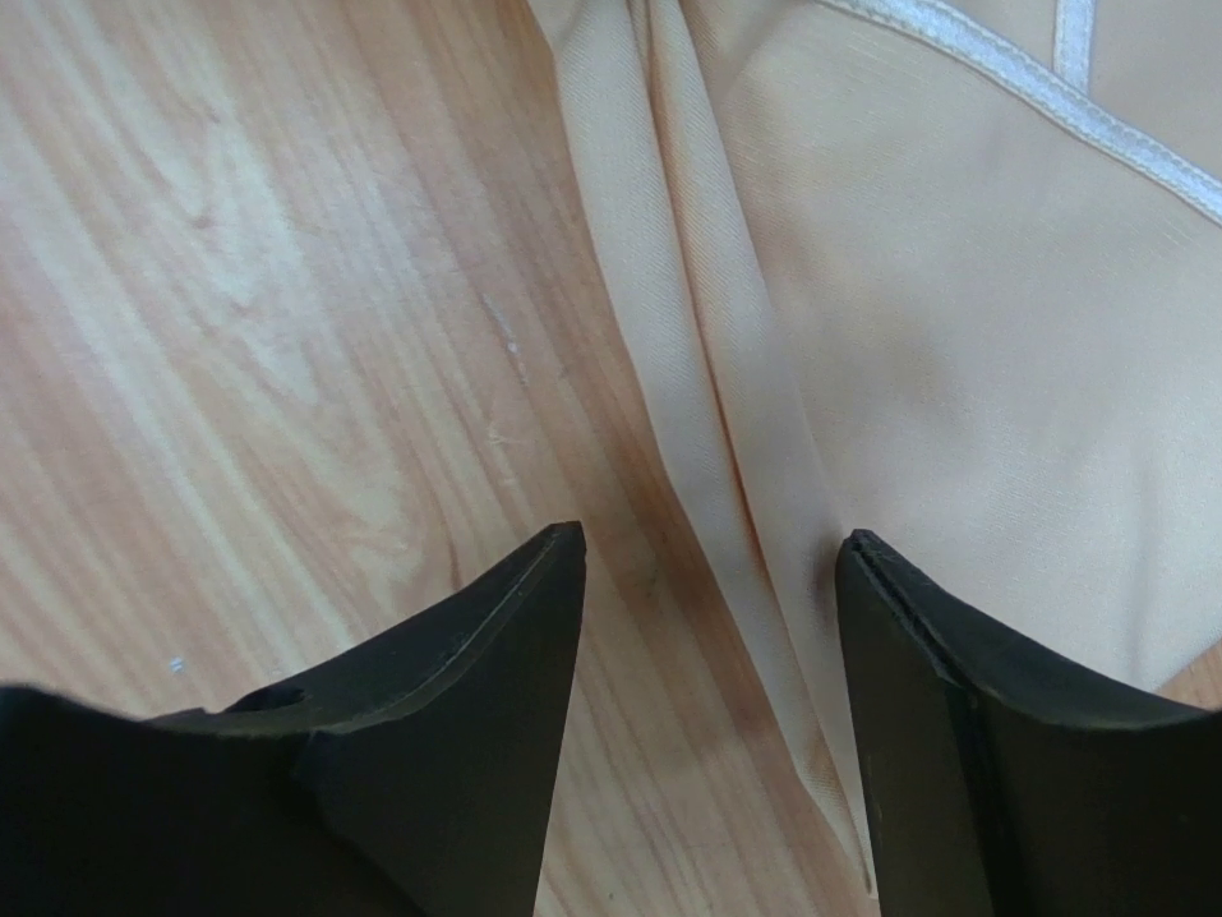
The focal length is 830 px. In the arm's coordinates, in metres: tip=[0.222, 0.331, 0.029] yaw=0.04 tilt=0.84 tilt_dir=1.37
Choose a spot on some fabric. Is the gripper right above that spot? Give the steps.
Fabric: at (1097, 337)
Going straight down, the gripper lands at: (694, 540)
Gap right in the image ≈ 0.091 m
Gap up in the image ≈ 0.039 m
Image right, in the arm's axes = (cos(yaw), sin(yaw)) = (cos(0.04), sin(0.04)) = (0.999, 0.040)
Image up, in the arm's axes = (-sin(yaw), cos(yaw)) = (-0.040, 0.999)
Move = gap right × image right + gap up × image up = 0.091 × (0.999, 0.040) + 0.039 × (-0.040, 0.999) = (0.089, 0.043) m
Target = tip + move = (0.222, 0.331) + (0.089, 0.043) = (0.311, 0.374) m
Length of the move = √(0.089² + 0.043²) = 0.099 m
Lined up (within 0.02 m)? 0.099 ≥ 0.02, so no
